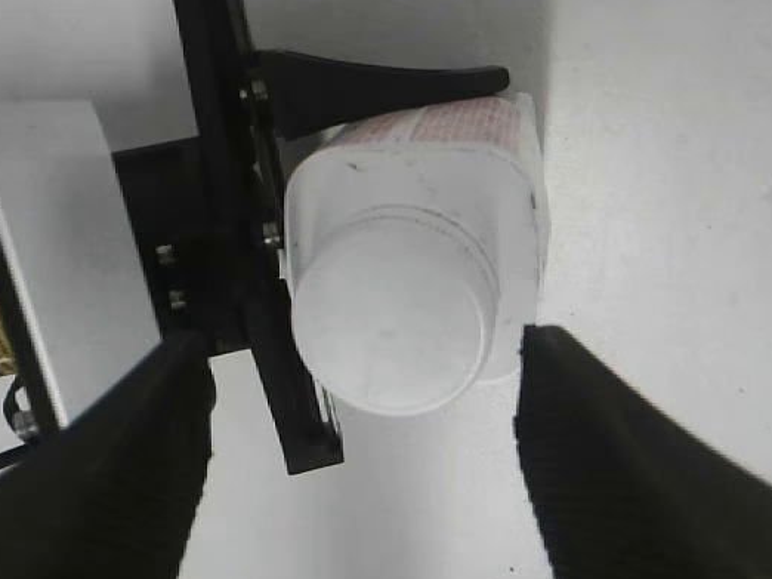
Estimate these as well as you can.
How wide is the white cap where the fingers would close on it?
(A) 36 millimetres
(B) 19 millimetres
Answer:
A
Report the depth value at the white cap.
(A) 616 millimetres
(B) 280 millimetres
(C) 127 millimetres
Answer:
C
